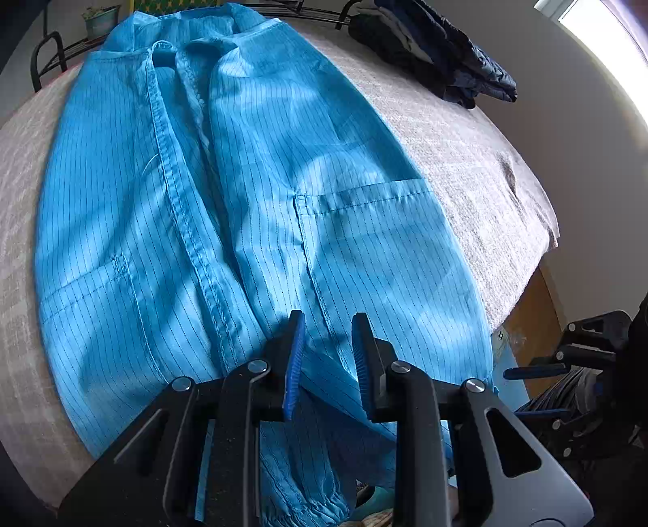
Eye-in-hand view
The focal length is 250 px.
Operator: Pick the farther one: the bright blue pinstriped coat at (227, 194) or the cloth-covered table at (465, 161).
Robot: Comparing the bright blue pinstriped coat at (227, 194) with the cloth-covered table at (465, 161), the object at greater depth is the cloth-covered table.
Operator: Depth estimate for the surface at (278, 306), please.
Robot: From the lens, the surface at (278, 306) is about 0.119 m away.
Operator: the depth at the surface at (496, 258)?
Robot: In this image, the depth of the surface at (496, 258) is roughly 0.216 m.
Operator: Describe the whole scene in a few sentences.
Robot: A bright blue garment with thin dark stripes and pockets is spread over a table covered with a pale cloth. Black gripper jaws reach in from the bottom, and more black robotic hardware is visible at the right. A pile of dark folded fabric sits at the far edge of the table, near a plain wall and a bright window.
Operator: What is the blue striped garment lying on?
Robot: It is lying on a table covered with a pale cloth.
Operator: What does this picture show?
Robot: It shows a black gripper in front of a blue striped garment laid out on a cloth-covered table.
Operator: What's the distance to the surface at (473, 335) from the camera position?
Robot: From the lens, the surface at (473, 335) is about 0.150 m away.
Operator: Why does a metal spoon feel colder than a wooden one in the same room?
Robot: Metal conducts heat away from your hand faster than wood does.
